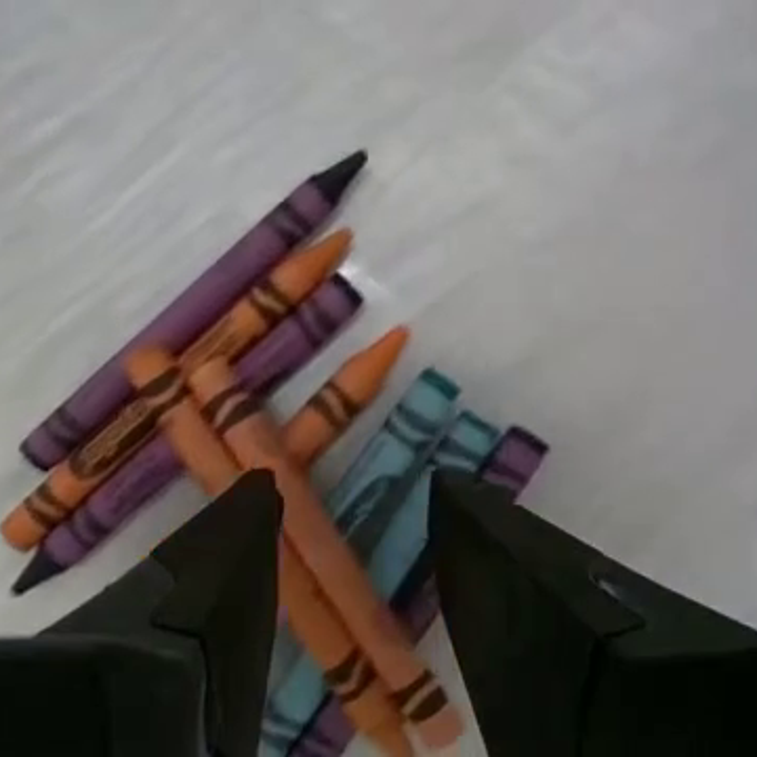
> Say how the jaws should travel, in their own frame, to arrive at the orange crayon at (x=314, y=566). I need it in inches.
Left by 0.2 inches, down by 0.8 inches, forward by 0.4 inches.
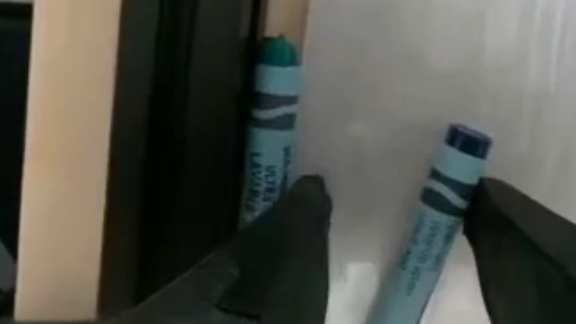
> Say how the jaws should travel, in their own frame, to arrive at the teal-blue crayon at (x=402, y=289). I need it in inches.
Left by 0.0 inches, down by 0.3 inches, back by 0.5 inches.
